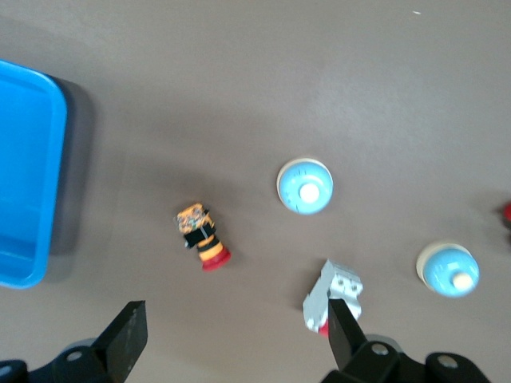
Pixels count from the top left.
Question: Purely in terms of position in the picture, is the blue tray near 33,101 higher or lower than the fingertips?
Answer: higher

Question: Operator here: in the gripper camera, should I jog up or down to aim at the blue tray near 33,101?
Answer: up

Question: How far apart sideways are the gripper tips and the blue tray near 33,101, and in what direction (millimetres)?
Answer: 241 left

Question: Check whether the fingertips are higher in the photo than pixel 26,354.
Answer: yes

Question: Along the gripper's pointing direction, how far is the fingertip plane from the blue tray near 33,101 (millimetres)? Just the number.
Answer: 202

